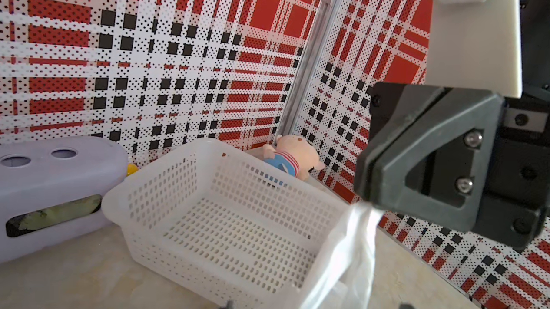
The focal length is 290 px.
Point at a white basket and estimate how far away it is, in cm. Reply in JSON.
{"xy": [228, 225], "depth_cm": 55.7}
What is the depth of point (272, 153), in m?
0.709
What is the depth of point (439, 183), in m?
0.147
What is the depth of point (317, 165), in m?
0.789
